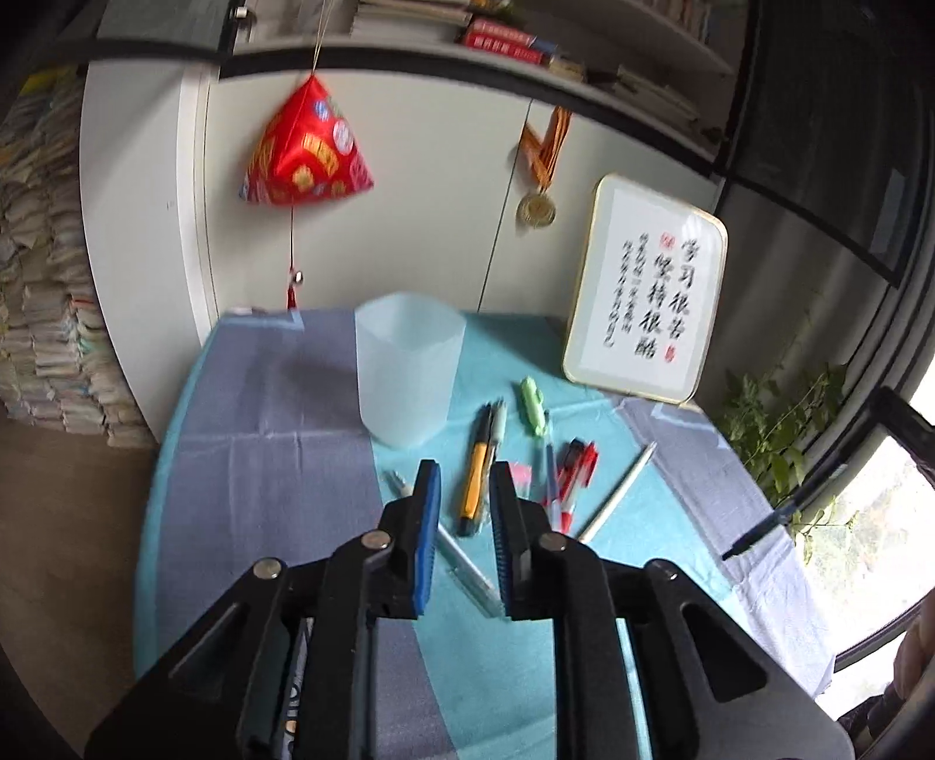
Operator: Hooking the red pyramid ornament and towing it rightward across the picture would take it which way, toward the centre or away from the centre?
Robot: toward the centre
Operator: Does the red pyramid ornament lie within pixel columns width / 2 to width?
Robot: no
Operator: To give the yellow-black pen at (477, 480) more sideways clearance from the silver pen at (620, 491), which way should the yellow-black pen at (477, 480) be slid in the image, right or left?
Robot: left
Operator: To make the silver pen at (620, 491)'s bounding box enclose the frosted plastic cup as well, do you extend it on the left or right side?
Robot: left
